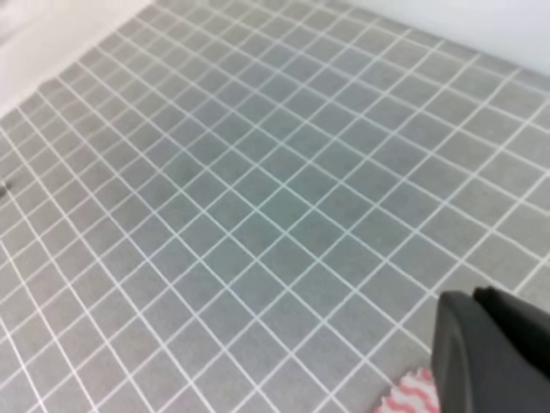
Distance of point (321,139) from the lens in centimetres? Digits only. Answer: 56.8
Along the viewing direction, how far away is point (491,171) in centimetres? Digits only. Answer: 48.1
Can you tell how far point (130,67) is from the camera in centimetres? Digits only. Answer: 76.2
Which one's further back, point (504,212) or point (246,46)? Answer: point (246,46)
